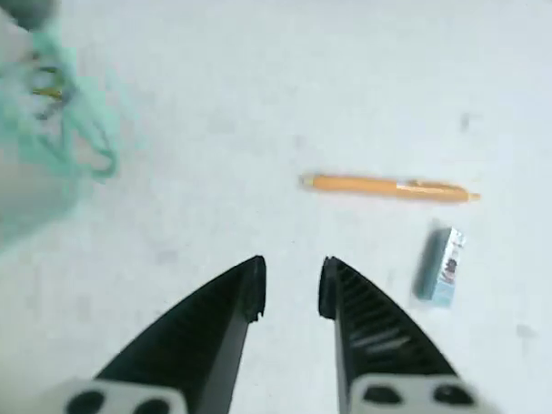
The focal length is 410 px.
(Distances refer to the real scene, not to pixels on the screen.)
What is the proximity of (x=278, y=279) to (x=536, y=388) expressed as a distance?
0.24 m

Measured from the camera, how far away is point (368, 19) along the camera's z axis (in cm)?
36.1

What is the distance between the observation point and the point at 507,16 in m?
0.40

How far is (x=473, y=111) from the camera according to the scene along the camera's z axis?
37.1cm

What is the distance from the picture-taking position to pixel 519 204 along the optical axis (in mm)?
365

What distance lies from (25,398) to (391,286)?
0.26 meters

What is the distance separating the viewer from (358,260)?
32.0cm

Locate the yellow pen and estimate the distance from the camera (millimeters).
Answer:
(389, 186), 332 millimeters

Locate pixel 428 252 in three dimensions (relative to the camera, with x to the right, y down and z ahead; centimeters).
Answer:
(12.6, 3.7, 33.3)

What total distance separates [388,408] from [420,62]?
13.95 inches

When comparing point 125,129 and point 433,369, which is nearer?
point 433,369

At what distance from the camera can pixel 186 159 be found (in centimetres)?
30.1

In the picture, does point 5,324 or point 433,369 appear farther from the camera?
point 5,324

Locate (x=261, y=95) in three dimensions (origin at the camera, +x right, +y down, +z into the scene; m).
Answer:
(-0.011, -0.088, 0.324)

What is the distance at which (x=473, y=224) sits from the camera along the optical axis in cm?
35.0

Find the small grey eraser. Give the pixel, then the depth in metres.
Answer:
(439,267), 0.323 metres

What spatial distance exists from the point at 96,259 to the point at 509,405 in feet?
1.11

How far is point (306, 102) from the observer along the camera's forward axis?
0.33m
